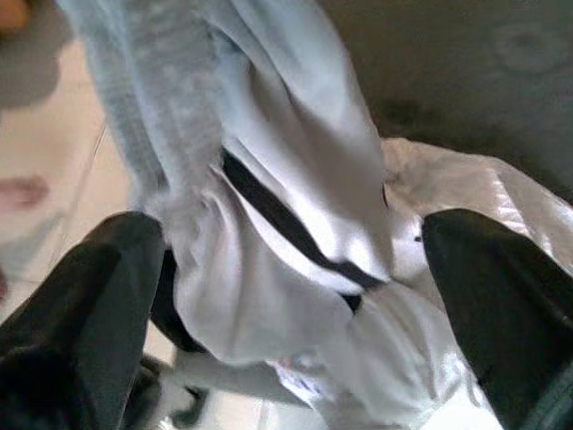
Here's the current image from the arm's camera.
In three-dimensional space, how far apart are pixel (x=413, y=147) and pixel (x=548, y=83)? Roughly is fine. 7 inches.
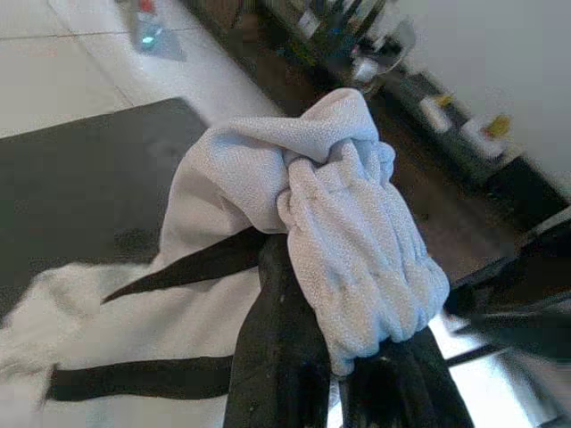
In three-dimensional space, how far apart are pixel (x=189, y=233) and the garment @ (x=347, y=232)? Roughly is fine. 3 inches.
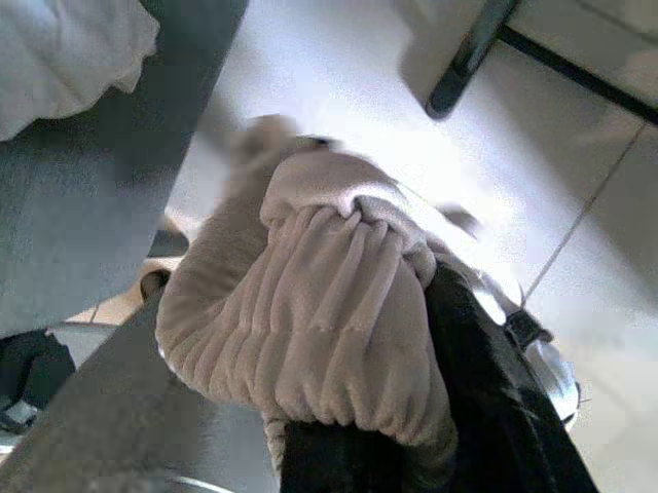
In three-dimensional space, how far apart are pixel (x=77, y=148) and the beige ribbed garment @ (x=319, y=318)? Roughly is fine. 11 inches.
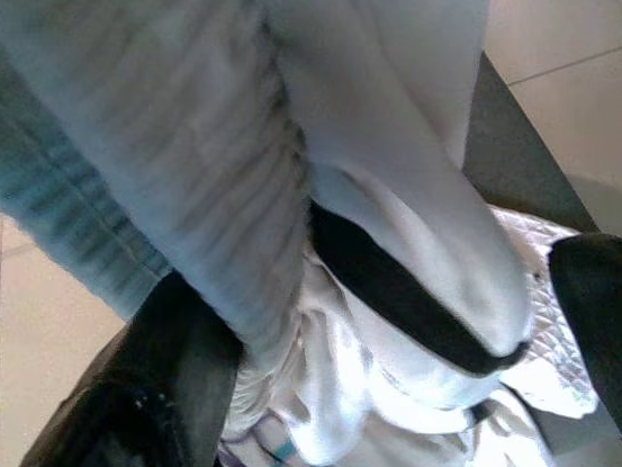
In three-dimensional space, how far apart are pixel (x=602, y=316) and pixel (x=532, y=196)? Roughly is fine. 17 inches.
